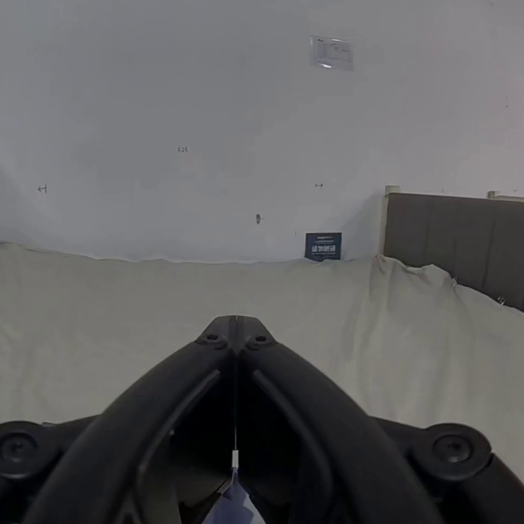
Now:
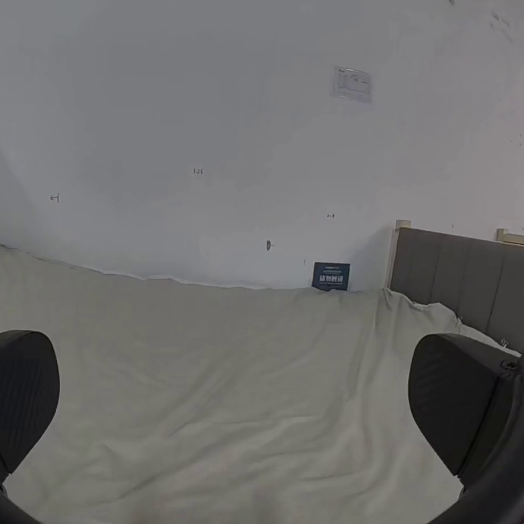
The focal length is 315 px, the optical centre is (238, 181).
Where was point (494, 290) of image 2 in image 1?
[488, 248]
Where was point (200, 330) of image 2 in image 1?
[193, 305]
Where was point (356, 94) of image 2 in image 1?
[336, 63]
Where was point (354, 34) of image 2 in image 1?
[331, 5]
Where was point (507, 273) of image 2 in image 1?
[499, 230]
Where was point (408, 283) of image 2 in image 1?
[401, 248]
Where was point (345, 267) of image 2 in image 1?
[337, 236]
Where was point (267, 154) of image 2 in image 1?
[250, 128]
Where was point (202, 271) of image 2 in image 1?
[194, 249]
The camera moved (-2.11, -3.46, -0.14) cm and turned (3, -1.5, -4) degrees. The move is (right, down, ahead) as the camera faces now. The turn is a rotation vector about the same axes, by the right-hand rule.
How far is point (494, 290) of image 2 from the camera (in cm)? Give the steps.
Match in image 1: (488, 248)
Lens distortion: too large to triangulate
Depth by eye ≈ 66.9 cm
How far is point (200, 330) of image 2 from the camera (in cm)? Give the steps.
Match in image 1: (193, 305)
Lens distortion: too large to triangulate
Depth by eye ≈ 75.8 cm
